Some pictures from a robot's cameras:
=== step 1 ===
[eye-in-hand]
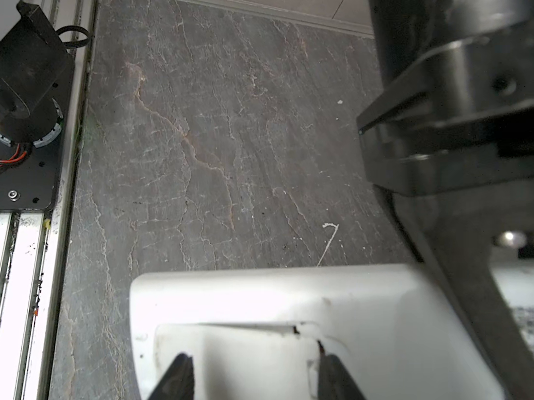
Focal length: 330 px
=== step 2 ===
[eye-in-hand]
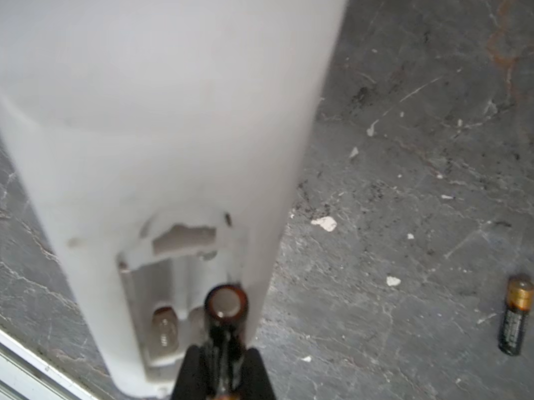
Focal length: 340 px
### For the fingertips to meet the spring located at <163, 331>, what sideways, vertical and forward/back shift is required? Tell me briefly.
Travel 17 mm left, 7 mm up and 5 mm forward.

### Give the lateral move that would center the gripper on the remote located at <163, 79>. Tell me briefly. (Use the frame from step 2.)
8 mm left, roughly.

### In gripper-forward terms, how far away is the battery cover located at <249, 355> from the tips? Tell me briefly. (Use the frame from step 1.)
14 mm or so.

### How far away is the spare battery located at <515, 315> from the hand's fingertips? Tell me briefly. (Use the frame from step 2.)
About 180 mm straight-line.

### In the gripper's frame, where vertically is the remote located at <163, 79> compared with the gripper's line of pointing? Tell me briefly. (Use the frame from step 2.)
Go 78 mm up.

